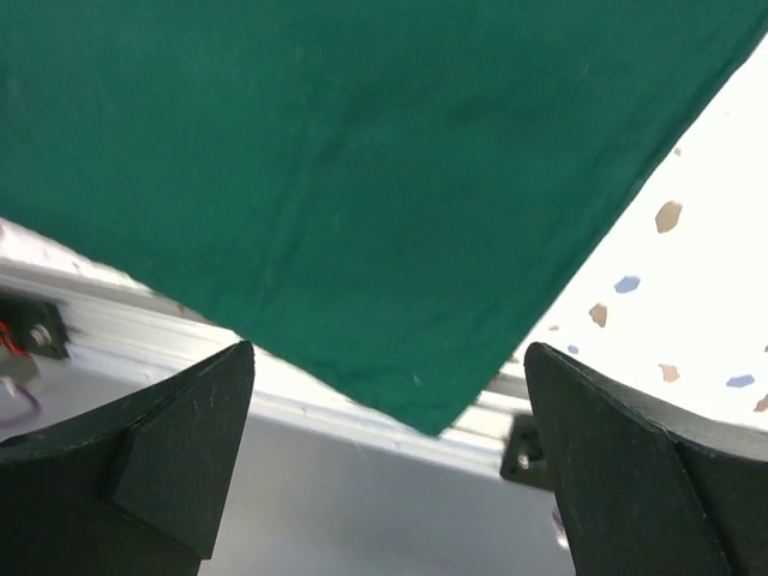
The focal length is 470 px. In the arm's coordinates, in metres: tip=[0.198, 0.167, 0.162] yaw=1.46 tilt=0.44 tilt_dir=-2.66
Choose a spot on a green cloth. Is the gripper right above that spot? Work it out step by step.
Green cloth: pixel (369, 185)
Spot straight below the gripper: (458, 201)
Error right in the image ≈ -0.054 m
Error up in the image ≈ 0.005 m
Image right, in the arm's axes = (cos(yaw), sin(yaw)) = (cos(1.46), sin(1.46)) = (0.111, 0.994)
Image up, in the arm's axes = (-sin(yaw), cos(yaw)) = (-0.994, 0.111)
Move = error right × image right + error up × image up = -0.054 × (0.111, 0.994) + 0.005 × (-0.994, 0.111) = (-0.011, -0.053) m
Target = tip + move = (0.198, 0.167) + (-0.011, -0.053) = (0.187, 0.114) m
Distance to move = √((-0.011)² + (-0.053)²) = 0.054 m
Lined up (within 0.02 m)? 0.054 ≥ 0.02, so no
